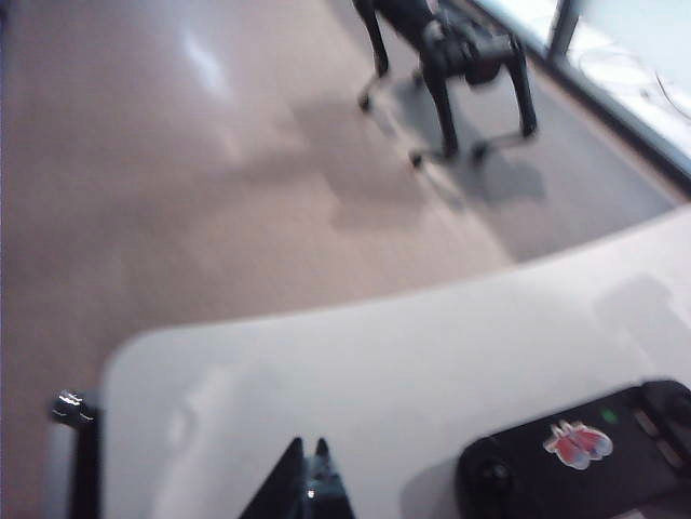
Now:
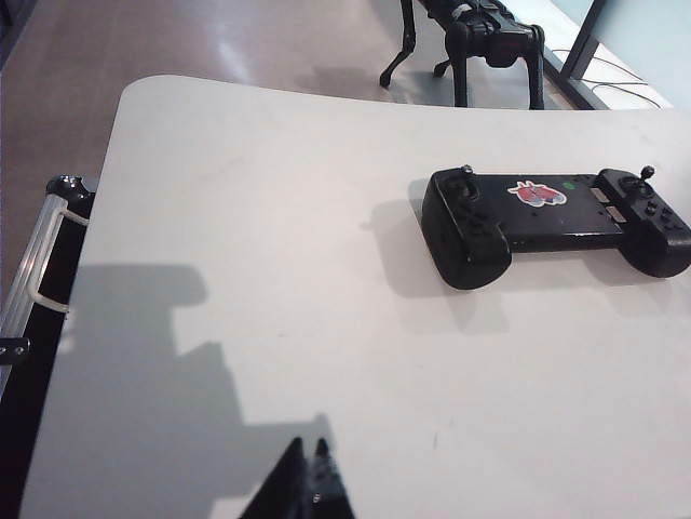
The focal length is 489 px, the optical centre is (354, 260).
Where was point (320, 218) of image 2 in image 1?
out of view
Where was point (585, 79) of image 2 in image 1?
[570, 49]
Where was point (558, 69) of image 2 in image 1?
[541, 53]
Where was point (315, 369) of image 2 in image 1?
out of view
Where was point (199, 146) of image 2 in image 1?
[199, 451]
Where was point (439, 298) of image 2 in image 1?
out of view
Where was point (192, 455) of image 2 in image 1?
out of view
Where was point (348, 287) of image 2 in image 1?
out of view
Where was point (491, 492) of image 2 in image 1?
out of view
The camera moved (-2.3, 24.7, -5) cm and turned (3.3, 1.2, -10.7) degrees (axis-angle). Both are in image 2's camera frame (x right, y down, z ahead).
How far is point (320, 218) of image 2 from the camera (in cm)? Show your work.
In image 1: out of view, so can't triangulate
Depth ~ 39.3 cm
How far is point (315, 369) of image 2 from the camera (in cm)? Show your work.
In image 1: out of view, so can't triangulate
Depth ~ 30.1 cm
